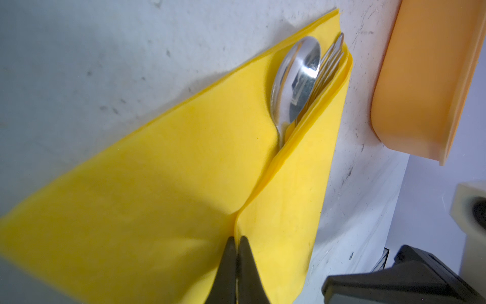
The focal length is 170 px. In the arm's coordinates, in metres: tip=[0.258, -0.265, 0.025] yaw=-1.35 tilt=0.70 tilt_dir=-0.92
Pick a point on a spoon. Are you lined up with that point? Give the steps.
Spoon: at (296, 77)
Going straight down, the gripper lands at: (233, 244)
Error right in the picture ≈ 0.028 m
Error up in the picture ≈ 0.085 m
Picture right, in the arm's axes = (cos(yaw), sin(yaw)) = (cos(-1.35), sin(-1.35)) = (0.219, -0.976)
Picture up, in the arm's axes = (-sin(yaw), cos(yaw)) = (0.976, 0.219)
Move = error right * picture right + error up * picture up = 0.028 * (0.219, -0.976) + 0.085 * (0.976, 0.219) = (0.089, -0.009) m
Target = tip + move = (0.258, -0.265) + (0.089, -0.009) = (0.347, -0.274) m
Length of the move = sqrt(0.089^2 + (-0.009)^2) = 0.089 m
Lined up (within 0.02 m)? 0.089 >= 0.02, so no
